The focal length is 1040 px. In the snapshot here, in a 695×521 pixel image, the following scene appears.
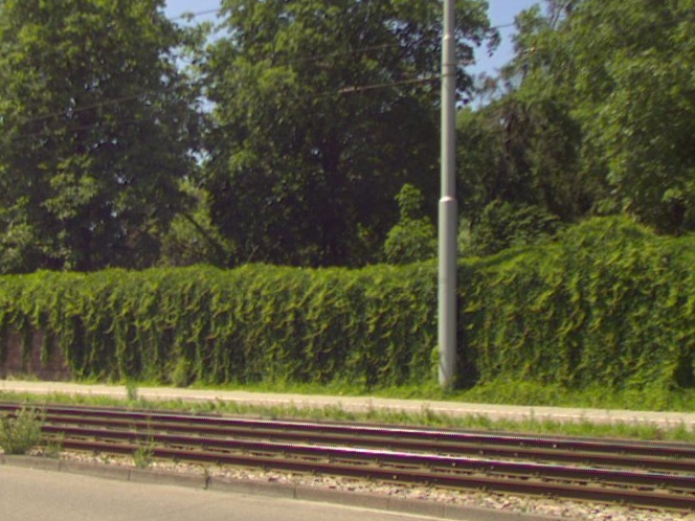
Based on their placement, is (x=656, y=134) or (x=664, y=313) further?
(x=656, y=134)

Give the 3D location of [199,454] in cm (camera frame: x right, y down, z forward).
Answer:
(-194, 249, 1365)

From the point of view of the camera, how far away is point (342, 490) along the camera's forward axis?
405 inches

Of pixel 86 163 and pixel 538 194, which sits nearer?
pixel 86 163

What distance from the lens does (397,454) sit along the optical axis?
1434 cm

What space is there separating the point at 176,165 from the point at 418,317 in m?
11.8

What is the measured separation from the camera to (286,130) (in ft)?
103

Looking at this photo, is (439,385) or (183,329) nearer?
(439,385)

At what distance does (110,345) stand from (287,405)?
7789 mm

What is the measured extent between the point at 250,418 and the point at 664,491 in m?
8.34

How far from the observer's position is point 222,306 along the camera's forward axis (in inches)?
980

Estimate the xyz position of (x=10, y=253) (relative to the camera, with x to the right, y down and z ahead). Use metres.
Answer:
(-9.91, -0.23, 29.85)

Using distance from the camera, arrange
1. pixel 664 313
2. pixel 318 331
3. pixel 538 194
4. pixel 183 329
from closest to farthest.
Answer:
1. pixel 664 313
2. pixel 318 331
3. pixel 183 329
4. pixel 538 194

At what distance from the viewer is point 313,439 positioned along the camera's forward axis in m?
15.1

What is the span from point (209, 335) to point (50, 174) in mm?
9829

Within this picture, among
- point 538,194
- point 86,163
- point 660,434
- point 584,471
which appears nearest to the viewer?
point 584,471

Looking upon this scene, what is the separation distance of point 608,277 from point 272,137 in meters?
13.3

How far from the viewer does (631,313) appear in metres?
20.8

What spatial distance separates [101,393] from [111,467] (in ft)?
44.4

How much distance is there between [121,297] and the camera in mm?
26373

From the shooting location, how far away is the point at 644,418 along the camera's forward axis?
1864 cm

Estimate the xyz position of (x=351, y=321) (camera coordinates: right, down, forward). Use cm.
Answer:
(2, 130, 2338)

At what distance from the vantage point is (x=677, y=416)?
1898 cm
